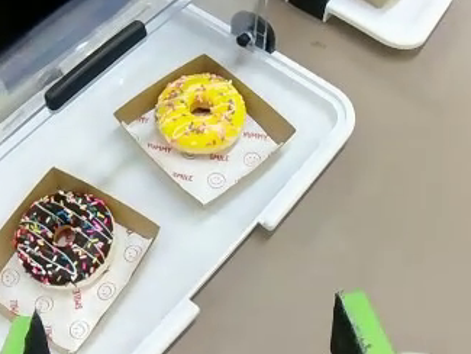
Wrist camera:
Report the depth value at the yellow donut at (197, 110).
about 0.565 m
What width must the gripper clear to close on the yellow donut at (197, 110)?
about 0.092 m
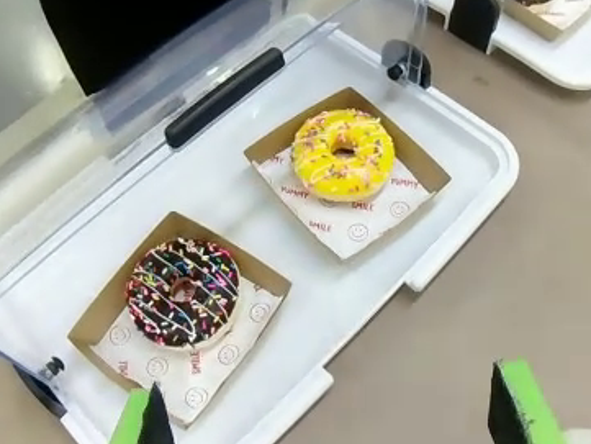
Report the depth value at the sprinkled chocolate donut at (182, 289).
about 0.467 m
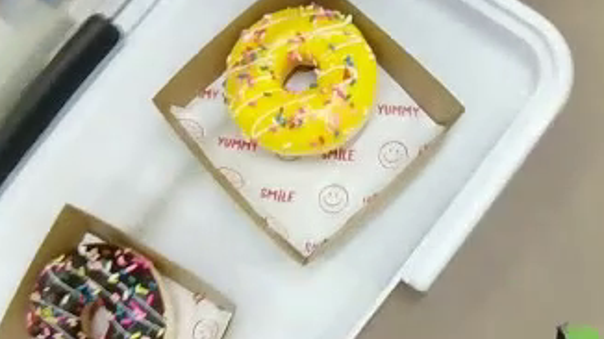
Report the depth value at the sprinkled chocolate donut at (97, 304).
about 0.360 m
